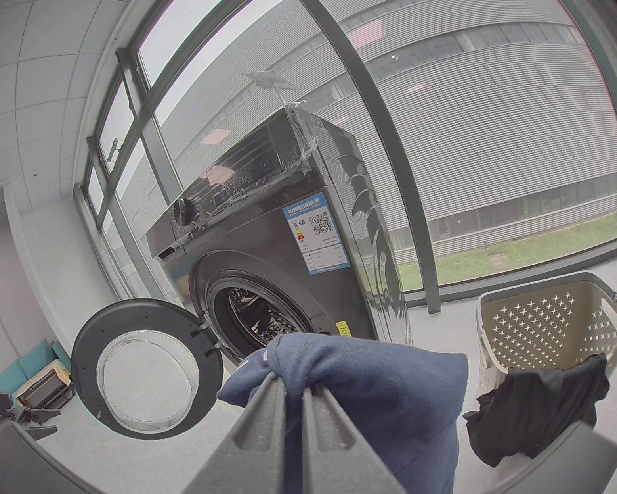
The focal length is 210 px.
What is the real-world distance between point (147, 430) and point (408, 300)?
1.204m

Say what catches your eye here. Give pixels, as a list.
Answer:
- black garment (535, 410)

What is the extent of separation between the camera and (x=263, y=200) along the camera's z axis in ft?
0.988

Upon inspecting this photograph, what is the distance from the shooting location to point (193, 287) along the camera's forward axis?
50.7cm

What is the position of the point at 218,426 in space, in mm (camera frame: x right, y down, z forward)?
(-382, 791, 657)

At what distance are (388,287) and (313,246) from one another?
0.224 m

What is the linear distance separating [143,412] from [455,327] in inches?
47.04

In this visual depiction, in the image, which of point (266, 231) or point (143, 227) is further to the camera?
point (143, 227)

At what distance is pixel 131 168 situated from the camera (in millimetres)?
1661

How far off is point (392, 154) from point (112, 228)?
3681 millimetres

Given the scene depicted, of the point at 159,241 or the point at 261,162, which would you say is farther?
the point at 159,241

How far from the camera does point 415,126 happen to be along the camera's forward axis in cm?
79.2

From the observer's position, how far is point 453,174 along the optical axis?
2.643 feet

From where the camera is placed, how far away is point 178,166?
1403mm

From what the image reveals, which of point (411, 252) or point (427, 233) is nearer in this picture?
point (427, 233)

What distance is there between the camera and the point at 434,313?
0.903 meters

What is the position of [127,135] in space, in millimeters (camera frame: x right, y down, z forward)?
(-1768, -1173, 1468)

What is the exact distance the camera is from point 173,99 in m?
1.193
